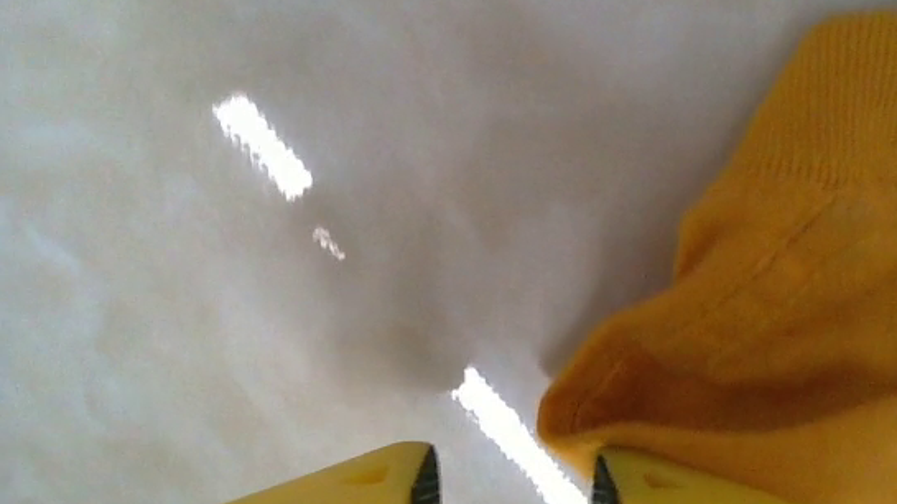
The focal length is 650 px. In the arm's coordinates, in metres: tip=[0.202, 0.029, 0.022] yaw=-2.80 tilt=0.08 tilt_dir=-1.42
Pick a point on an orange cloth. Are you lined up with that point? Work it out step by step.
Orange cloth: pixel (841, 354)
Where the gripper would land: (515, 416)
Gap right in the picture: about 0.045 m
Gap up in the picture: about 0.019 m
Picture right, in the arm's axes = (cos(yaw), sin(yaw)) = (cos(-2.80), sin(-2.80)) = (-0.942, -0.335)
Picture up, in the arm's axes = (-sin(yaw), cos(yaw)) = (0.335, -0.942)
Move = gap right * picture right + gap up * picture up = 0.045 * (-0.942, -0.335) + 0.019 * (0.335, -0.942) = (-0.036, -0.033) m
Goal = tip + move = (0.202, 0.029) + (-0.036, -0.033) = (0.166, -0.004) m
Distance to move = sqrt((-0.036)^2 + (-0.033)^2) = 0.049 m
Lined up (within 0.02 m)? 0.049 >= 0.02, so no
